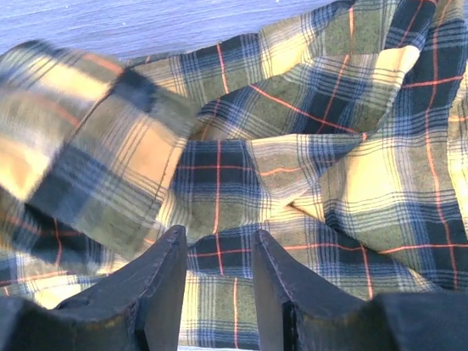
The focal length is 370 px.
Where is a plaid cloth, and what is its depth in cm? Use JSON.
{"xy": [325, 96], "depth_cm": 29.2}
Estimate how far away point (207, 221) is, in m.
0.313
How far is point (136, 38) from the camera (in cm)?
36.6
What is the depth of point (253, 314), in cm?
33.3
